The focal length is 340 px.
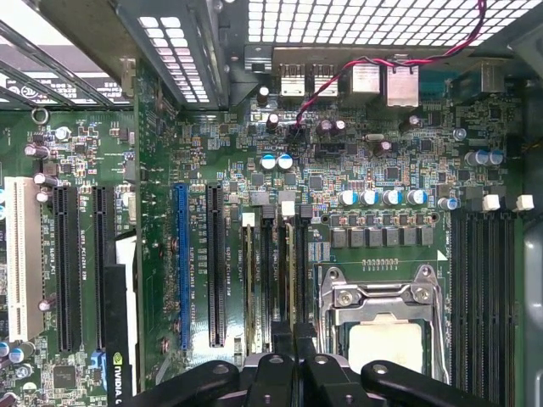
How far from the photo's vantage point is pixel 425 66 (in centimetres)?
17.8

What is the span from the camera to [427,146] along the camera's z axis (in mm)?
199

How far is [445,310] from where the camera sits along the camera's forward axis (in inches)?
7.91

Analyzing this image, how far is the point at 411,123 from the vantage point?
187 mm

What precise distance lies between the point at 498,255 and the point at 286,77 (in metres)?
0.164

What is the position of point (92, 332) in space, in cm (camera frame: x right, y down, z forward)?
(-10.1, 7.0, 18.9)

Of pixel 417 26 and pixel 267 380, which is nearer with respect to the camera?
pixel 267 380

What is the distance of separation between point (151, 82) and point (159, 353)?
11.0cm

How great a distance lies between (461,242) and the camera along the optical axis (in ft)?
0.644

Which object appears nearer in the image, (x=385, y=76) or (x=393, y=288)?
(x=385, y=76)

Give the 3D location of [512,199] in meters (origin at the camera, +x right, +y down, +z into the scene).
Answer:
(0.135, -0.005, 0.186)

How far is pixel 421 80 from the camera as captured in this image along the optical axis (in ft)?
0.617

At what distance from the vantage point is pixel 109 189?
0.608 ft

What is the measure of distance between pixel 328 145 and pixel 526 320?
0.162m

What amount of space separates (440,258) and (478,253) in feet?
0.073

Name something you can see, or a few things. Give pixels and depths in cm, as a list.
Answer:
- CPU socket [382, 309]: 19.2 cm

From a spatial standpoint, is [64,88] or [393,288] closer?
[64,88]

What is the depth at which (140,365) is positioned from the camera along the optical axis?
12.1 cm
